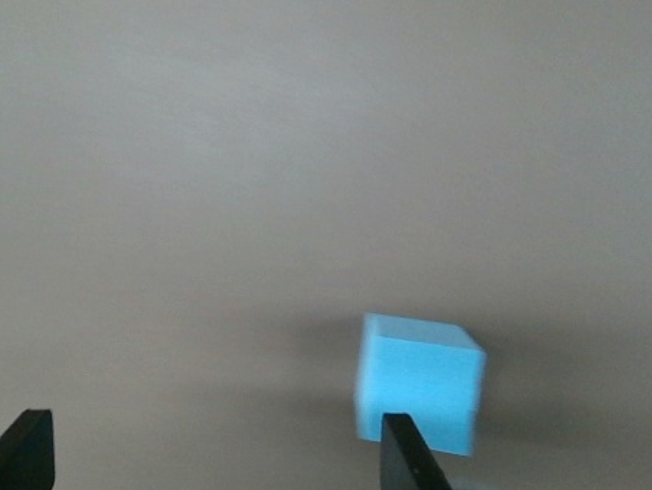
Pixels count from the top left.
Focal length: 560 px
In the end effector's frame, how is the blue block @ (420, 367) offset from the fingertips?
0.102 m to the right; 0.037 m down; 0.143 m forward.
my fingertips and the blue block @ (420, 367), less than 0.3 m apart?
Yep.
